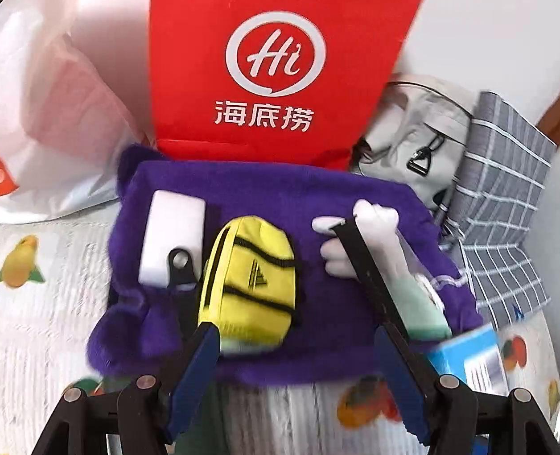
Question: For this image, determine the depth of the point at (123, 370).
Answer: Close to 14.7 centimetres.

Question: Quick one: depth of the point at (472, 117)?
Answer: About 25.6 centimetres from the camera.

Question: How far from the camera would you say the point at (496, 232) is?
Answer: Somewhere near 33.5 centimetres.

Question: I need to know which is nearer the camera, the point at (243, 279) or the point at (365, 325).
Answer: Pretty sure it's the point at (243, 279).

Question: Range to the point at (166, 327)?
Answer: Its depth is about 19.6 centimetres.

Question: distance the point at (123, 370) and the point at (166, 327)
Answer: My estimate is 5.4 centimetres.

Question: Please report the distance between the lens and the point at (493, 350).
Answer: It's 18.6 centimetres away.

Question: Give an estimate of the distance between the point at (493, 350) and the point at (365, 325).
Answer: 13.9 centimetres

